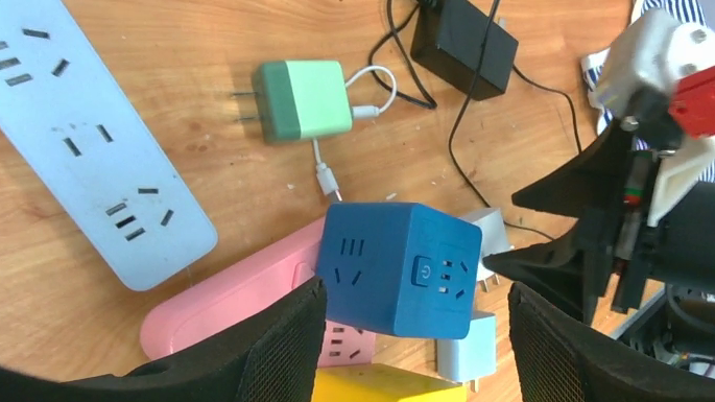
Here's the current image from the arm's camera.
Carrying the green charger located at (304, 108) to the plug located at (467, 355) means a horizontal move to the right in the frame.
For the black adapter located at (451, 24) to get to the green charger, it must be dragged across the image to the left.
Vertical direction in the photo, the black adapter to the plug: down.
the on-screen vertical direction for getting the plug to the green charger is up
